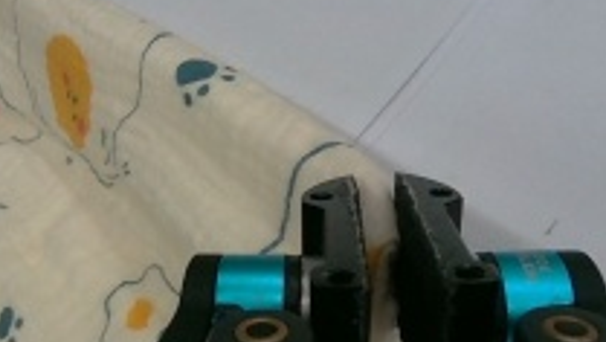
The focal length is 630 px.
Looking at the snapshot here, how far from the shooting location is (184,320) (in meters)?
0.078

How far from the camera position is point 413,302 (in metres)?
0.091

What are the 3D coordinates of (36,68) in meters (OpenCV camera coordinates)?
(-0.098, -0.038, 0.235)

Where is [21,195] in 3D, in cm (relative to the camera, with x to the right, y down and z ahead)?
(-10.1, 0.9, 22.6)

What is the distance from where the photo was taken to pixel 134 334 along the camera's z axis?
173 millimetres

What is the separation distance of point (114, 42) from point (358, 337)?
0.506ft

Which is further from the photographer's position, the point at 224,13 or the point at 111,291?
the point at 224,13

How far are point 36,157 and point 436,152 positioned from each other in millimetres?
150

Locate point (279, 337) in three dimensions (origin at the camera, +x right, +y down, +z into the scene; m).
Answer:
(-0.002, 0.018, 0.067)

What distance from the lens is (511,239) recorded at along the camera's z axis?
14.6 centimetres

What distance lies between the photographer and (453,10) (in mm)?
192

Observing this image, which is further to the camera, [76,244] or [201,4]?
[201,4]

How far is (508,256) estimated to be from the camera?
0.082 m

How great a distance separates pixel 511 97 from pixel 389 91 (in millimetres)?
35

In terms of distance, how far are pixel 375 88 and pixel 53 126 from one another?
0.394 ft

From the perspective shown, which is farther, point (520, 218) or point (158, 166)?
point (158, 166)

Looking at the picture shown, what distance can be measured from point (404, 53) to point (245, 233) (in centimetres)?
7.3

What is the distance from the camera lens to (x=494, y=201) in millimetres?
153

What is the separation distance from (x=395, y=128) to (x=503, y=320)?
105mm

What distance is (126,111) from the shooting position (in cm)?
19.9

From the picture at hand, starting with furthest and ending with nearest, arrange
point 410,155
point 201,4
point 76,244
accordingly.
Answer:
1. point 201,4
2. point 76,244
3. point 410,155

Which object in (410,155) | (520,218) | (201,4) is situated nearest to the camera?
(520,218)

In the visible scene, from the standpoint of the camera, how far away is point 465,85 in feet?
0.575
